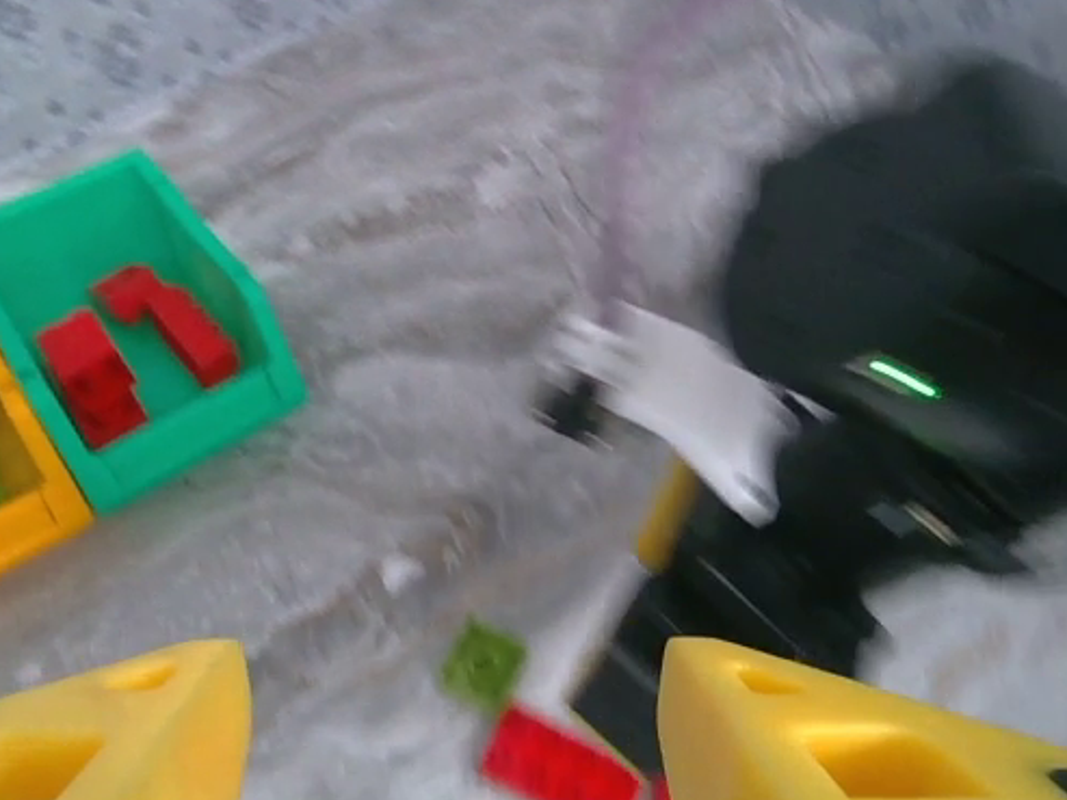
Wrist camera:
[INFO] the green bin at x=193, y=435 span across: 12.1 cm.
